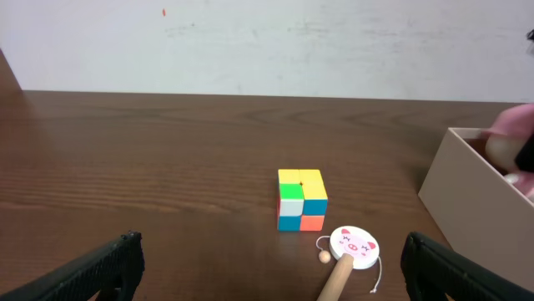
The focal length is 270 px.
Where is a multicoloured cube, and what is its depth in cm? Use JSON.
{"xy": [303, 201], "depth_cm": 27.9}
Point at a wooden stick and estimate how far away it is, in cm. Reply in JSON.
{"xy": [336, 281], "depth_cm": 24.5}
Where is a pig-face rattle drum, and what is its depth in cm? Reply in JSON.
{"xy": [355, 249], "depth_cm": 27.5}
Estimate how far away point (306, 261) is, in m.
0.275
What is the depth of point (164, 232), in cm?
30.0
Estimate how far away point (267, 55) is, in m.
0.569
